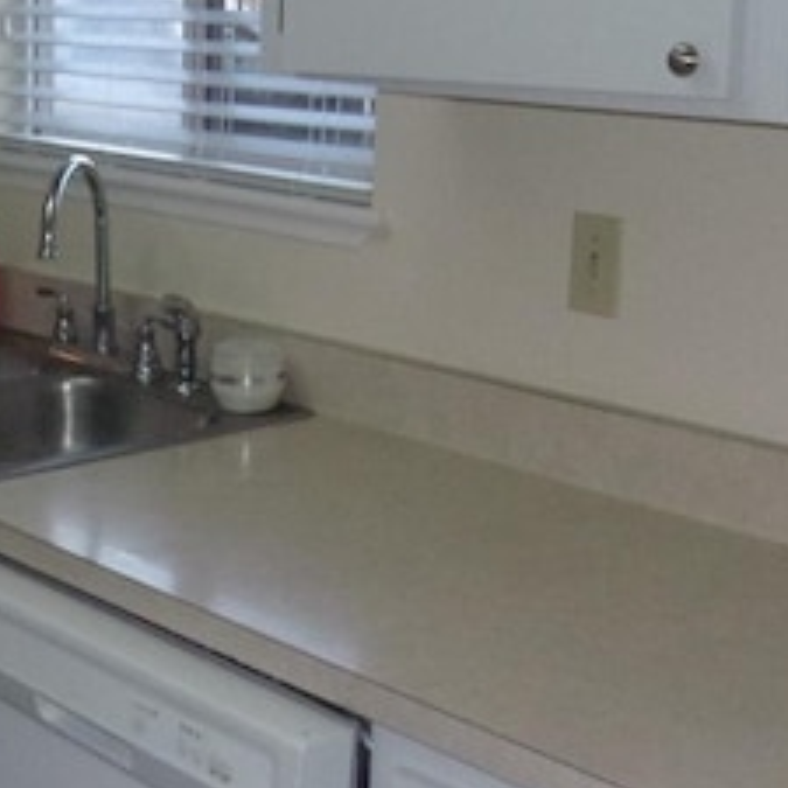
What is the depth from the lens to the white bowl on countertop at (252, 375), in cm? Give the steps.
Edges: (207, 374), (289, 374)
True span across the view ~ 10.7 cm
Span in pixels = 289 - 207 = 82 px
Focal length ~ 1700 px
Depth = focal length * true span / span in pixels = 1700 * 10.7 / 82 = 221.8 cm
